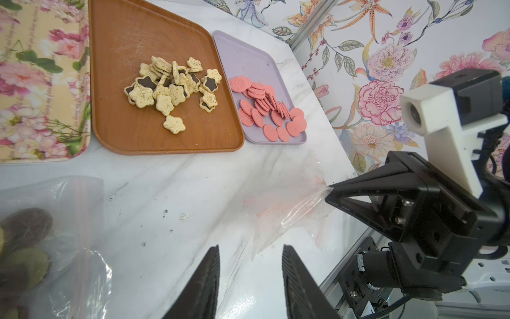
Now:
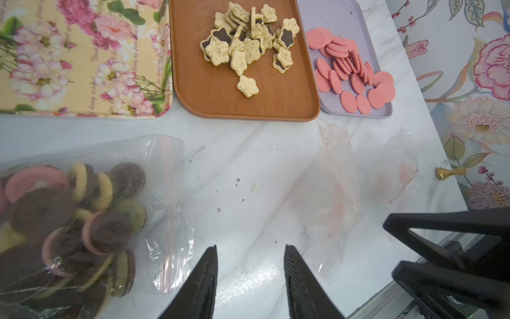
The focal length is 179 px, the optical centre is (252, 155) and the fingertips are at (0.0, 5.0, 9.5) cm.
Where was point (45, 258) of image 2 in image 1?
out of view
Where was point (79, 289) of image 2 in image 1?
out of view
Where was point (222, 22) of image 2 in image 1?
[148, 72]
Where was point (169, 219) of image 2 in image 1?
[80, 263]
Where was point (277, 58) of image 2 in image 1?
[202, 100]
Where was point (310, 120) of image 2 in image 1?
[236, 149]
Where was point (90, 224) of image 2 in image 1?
out of view
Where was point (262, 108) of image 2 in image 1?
[190, 142]
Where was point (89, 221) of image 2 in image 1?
out of view
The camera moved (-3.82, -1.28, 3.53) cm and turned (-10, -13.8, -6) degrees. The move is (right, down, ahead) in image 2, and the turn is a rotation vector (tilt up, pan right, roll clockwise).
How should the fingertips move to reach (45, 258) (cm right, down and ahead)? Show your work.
Same point in image 1: out of view, so can't triangulate
Depth ≈ 11.1 cm
Right of the camera ≈ -12.9 cm
Down from the camera ≈ 6.0 cm
Offset = (right, down, depth) - fingertips = (-12.9, 6.0, 11.1) - (0.0, 5.0, 9.5) = (-12.9, 1.0, 1.6) cm
Between the fingers? no
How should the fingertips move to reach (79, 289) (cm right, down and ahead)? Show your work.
Same point in image 1: out of view, so can't triangulate
Depth ≈ 12.0 cm
Right of the camera ≈ -11.6 cm
Down from the camera ≈ 8.5 cm
Offset = (right, down, depth) - fingertips = (-11.6, 8.5, 12.0) - (0.0, 5.0, 9.5) = (-11.6, 3.5, 2.5) cm
Between the fingers? no
